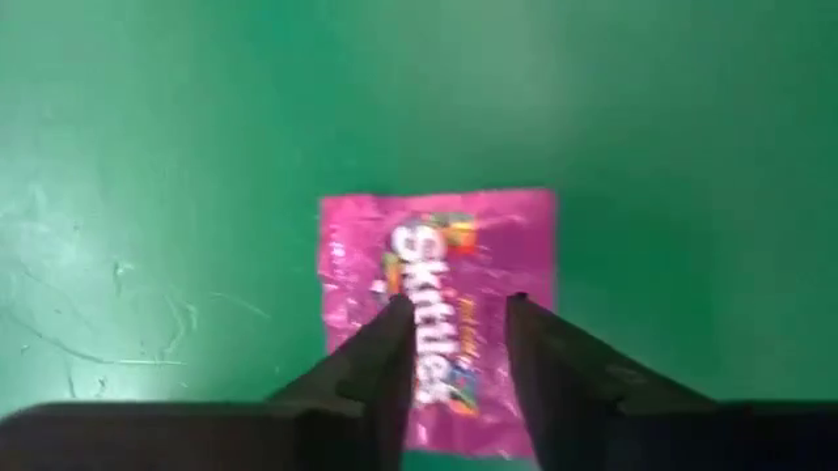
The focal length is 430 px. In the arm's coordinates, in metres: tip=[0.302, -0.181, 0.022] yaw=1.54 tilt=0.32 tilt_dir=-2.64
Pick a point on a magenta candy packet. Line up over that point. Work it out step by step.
Magenta candy packet: at (439, 295)
Going straight down, the gripper lands at: (466, 302)
Offset right in the image ≈ -0.008 m
Offset up in the image ≈ 0.002 m
Image right, in the arm's axes = (cos(yaw), sin(yaw)) = (cos(1.54), sin(1.54)) = (0.031, 1.000)
Image up, in the arm's axes = (-sin(yaw), cos(yaw)) = (-1.000, 0.031)
Move = offset right × image right + offset up × image up = -0.008 × (0.031, 1.000) + 0.002 × (-1.000, 0.031) = (-0.002, -0.008) m
Target = tip + move = (0.302, -0.181) + (-0.002, -0.008) = (0.300, -0.189) m
Length of the move = √((-0.002)² + (-0.008)²) = 0.008 m
Lined up before moving (within 0.02 m)? 0.008 < 0.02, so yes
